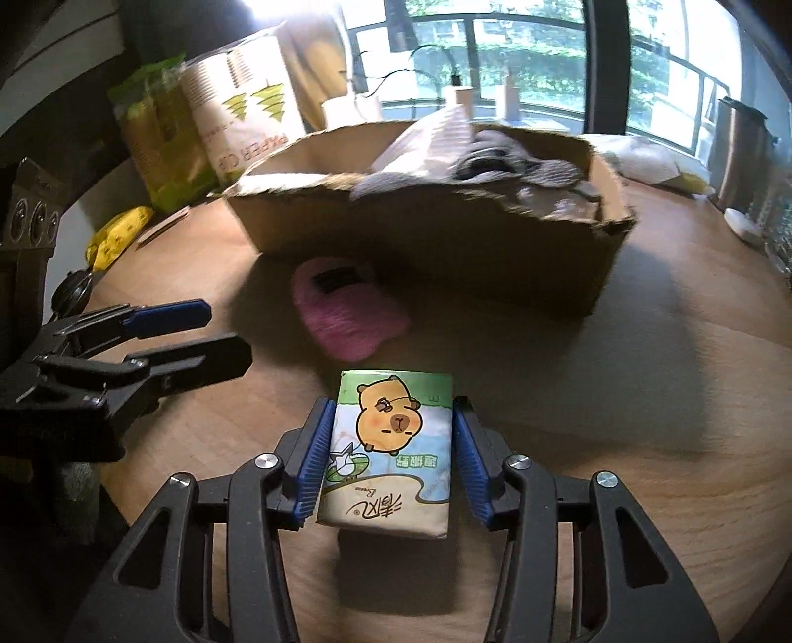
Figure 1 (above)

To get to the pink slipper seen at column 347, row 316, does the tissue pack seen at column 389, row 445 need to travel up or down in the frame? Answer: up
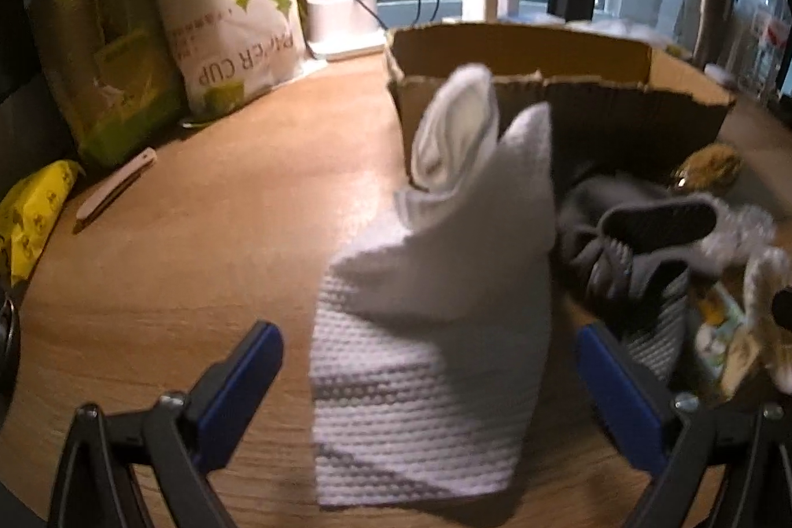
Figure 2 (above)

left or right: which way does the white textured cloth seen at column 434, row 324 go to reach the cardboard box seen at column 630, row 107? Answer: right
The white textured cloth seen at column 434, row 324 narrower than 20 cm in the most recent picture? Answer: Yes
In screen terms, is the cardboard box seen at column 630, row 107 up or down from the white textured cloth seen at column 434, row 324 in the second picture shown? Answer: up
